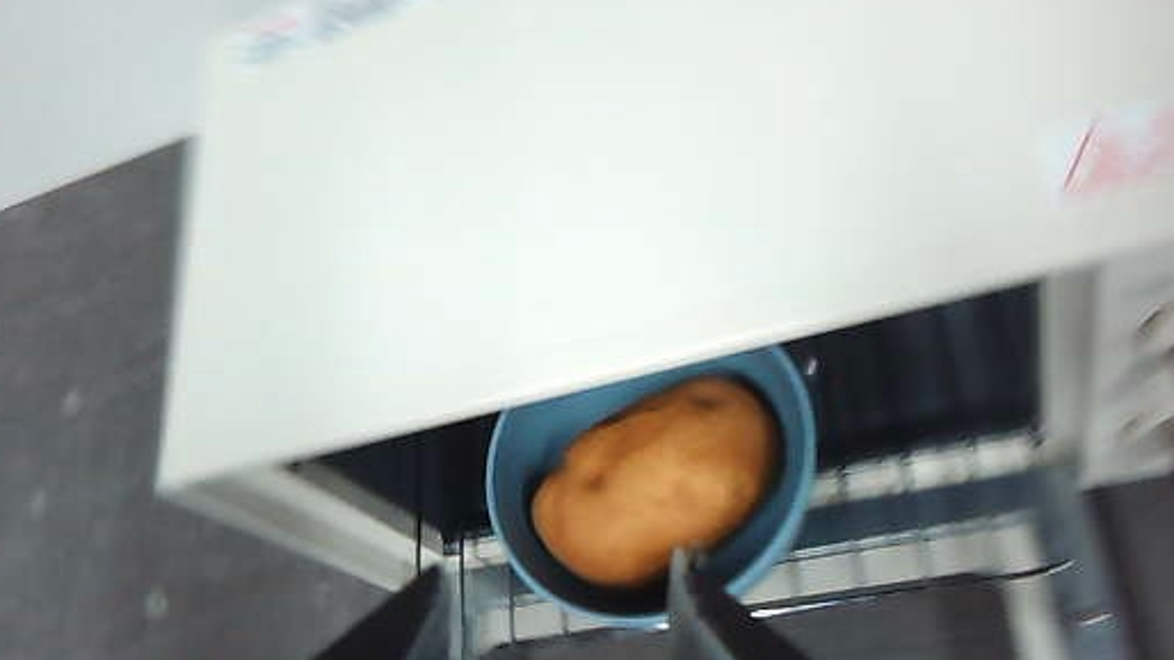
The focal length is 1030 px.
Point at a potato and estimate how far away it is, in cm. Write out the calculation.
Location: (661, 478)
Edge pixels: (549, 547), (771, 415)
Apparent size = sqrt((771 - 549)**2 + (547 - 415)**2) = 258 px
Real size ~ 9.1 cm
Distance from the camera = focal length * real size / apparent size = 1030 * 9.1 / 258 = 36.3 cm
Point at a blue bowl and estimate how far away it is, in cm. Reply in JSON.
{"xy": [535, 432], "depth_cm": 37.9}
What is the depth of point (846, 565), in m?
0.428
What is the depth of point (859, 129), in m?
0.293
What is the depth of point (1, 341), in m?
0.720
